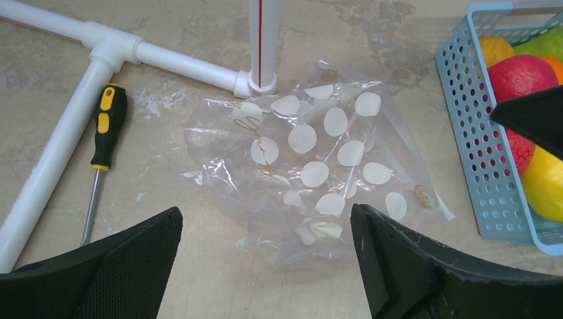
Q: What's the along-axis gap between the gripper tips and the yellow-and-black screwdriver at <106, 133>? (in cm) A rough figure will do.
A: 16
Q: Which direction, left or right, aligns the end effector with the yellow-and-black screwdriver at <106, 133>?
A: left
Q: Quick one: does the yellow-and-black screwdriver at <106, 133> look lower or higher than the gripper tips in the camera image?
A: higher
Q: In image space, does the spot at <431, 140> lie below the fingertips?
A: no
